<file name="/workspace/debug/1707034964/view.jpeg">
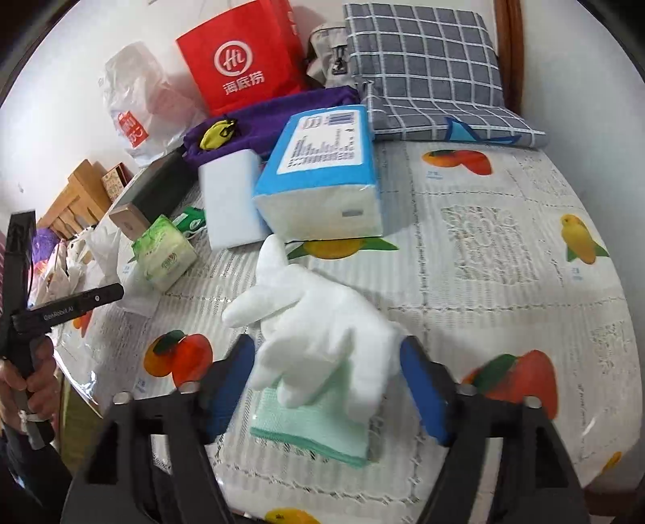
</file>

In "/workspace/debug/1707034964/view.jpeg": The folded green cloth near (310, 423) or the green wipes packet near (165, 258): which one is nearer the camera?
folded green cloth
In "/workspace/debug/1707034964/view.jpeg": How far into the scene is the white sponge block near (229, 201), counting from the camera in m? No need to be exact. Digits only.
0.20
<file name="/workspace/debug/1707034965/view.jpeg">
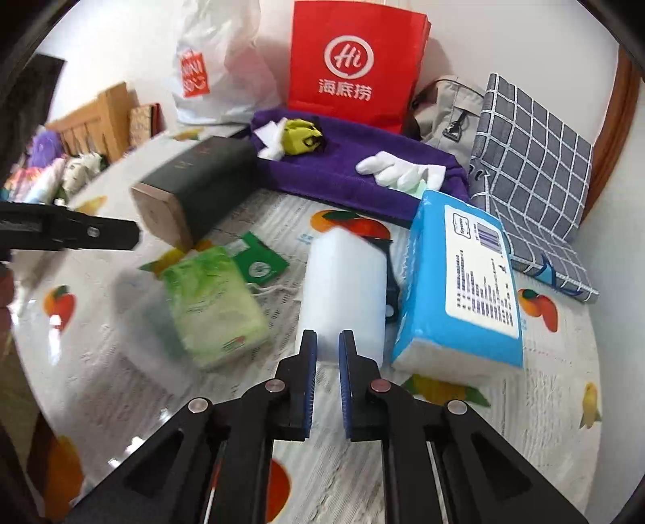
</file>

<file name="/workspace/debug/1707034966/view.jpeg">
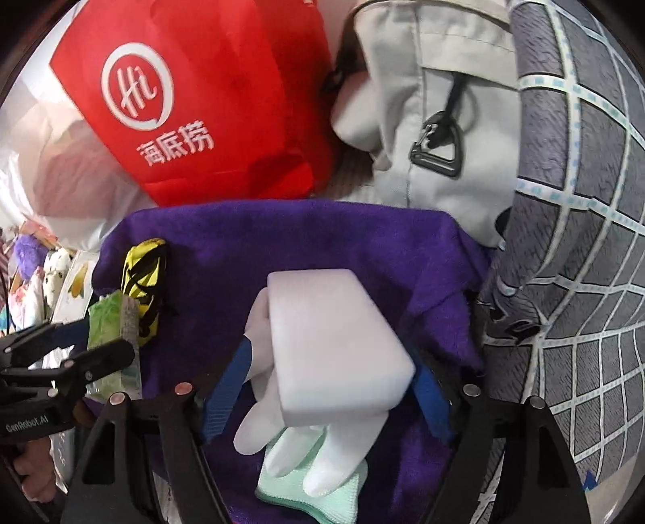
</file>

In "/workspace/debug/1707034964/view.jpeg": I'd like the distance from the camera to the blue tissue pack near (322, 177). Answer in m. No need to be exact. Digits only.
0.16
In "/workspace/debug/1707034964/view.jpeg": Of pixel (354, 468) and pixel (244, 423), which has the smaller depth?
pixel (354, 468)
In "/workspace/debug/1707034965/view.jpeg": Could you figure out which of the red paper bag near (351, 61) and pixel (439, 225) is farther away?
red paper bag near (351, 61)
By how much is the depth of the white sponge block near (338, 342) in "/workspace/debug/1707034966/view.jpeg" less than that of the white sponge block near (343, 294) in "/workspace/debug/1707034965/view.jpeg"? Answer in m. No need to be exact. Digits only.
0.04
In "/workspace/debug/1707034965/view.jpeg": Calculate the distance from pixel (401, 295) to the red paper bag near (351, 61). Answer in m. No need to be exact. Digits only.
0.39
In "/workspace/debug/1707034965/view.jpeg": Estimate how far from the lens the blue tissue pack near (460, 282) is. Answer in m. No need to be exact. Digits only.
0.15
